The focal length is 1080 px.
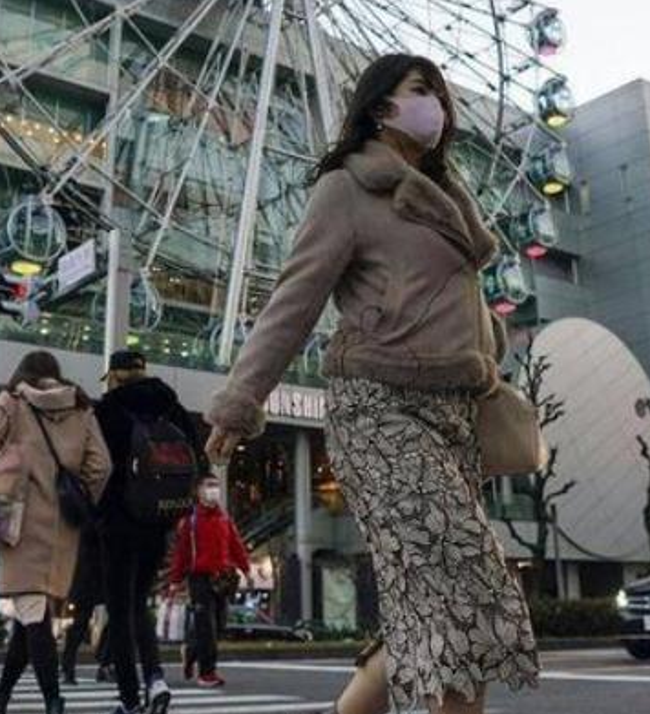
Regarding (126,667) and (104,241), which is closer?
(126,667)

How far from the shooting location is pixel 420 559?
8.29 feet

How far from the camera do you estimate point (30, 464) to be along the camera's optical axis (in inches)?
206

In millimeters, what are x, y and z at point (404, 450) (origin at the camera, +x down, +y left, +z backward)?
(209, -178, -2586)

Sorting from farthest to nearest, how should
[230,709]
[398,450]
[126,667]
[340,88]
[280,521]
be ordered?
[280,521] → [340,88] → [230,709] → [126,667] → [398,450]

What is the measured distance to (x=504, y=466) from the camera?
2.84 m

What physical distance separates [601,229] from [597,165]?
3.33 metres

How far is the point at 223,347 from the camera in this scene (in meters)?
19.3

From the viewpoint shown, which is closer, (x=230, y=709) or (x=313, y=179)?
(x=313, y=179)

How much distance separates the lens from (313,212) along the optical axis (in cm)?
270

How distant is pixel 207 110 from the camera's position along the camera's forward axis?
21.6 metres

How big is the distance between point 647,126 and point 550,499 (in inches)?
1021

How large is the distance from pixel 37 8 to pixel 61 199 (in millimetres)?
16938

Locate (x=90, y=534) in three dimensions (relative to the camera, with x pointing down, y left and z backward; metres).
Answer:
(0.99, 1.32, -6.09)

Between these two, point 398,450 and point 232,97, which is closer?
point 398,450

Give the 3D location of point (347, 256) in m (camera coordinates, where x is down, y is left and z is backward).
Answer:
(-0.25, -0.06, -2.71)

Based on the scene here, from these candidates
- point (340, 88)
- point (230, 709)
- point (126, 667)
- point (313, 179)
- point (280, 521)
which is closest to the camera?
point (313, 179)

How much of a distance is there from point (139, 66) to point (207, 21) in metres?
2.84

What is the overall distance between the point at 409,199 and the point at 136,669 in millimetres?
3904

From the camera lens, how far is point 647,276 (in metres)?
52.4

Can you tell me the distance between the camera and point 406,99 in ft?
9.51

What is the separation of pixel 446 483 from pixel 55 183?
1843 cm

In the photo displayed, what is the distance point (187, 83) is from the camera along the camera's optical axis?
23.5m
